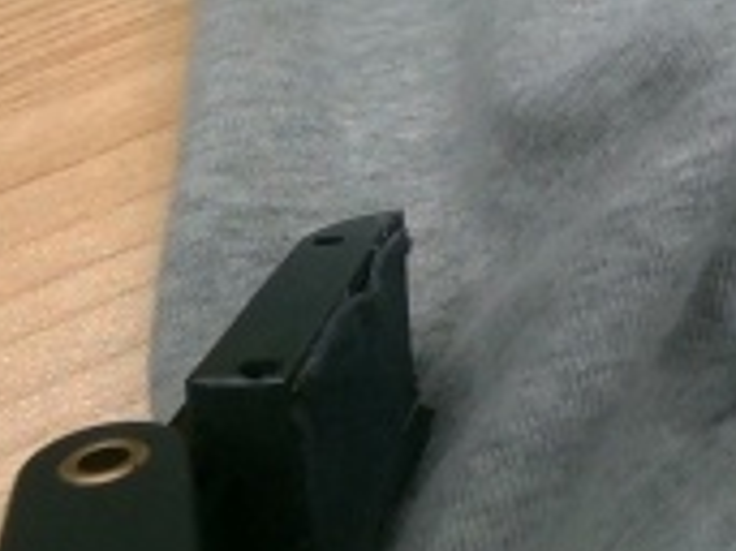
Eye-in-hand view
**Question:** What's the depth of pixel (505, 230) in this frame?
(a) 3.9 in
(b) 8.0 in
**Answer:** a

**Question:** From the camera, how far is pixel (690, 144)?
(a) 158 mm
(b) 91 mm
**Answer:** b

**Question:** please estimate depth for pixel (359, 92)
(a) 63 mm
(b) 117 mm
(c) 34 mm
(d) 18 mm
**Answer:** b

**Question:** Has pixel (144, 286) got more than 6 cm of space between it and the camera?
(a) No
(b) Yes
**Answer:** b

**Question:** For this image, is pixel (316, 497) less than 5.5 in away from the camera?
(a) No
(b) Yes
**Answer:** b

